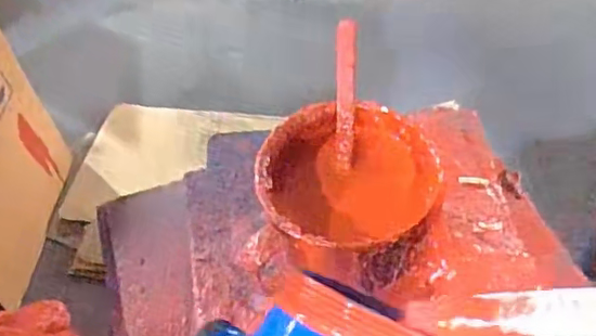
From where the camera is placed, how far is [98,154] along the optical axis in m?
1.106

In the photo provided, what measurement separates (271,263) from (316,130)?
0.420 ft

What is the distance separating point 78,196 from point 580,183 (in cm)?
82.3

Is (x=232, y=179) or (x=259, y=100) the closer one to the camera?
(x=232, y=179)

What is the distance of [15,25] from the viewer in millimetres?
1541

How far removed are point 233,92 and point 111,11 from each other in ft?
1.046

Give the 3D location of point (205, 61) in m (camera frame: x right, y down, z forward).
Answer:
(-0.204, -0.235, 1.383)

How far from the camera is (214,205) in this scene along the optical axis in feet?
1.882

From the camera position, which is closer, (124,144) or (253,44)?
(124,144)

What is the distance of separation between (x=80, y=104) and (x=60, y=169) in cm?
40.3

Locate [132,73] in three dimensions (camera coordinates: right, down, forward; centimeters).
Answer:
(-36.4, -20.9, 138.5)

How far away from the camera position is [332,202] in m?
0.485

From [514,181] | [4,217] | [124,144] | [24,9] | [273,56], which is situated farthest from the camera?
[24,9]

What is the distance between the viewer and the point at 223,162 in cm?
61.4

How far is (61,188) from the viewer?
1043mm

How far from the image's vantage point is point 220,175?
597 mm

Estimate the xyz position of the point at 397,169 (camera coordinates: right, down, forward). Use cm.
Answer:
(7.9, 0.1, 50.1)

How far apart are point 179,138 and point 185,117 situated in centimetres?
4.1

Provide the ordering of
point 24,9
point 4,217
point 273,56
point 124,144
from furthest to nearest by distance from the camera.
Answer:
point 24,9
point 273,56
point 124,144
point 4,217

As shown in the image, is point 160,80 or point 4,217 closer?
point 4,217

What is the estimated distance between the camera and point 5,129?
0.901m

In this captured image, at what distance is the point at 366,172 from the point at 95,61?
3.458 ft

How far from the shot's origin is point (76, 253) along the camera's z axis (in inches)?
37.71
